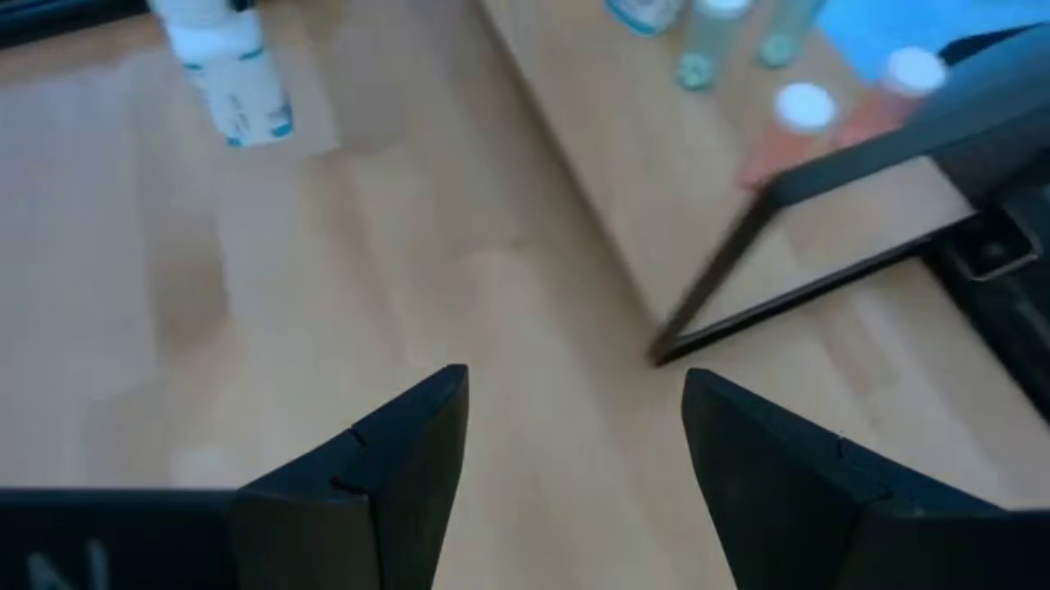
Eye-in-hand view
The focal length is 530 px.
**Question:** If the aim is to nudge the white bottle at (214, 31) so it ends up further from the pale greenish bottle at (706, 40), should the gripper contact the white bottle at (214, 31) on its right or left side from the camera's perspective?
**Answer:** right

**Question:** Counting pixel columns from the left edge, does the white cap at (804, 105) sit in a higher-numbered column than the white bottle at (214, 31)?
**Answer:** yes

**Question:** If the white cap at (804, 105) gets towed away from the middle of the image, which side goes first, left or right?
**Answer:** right

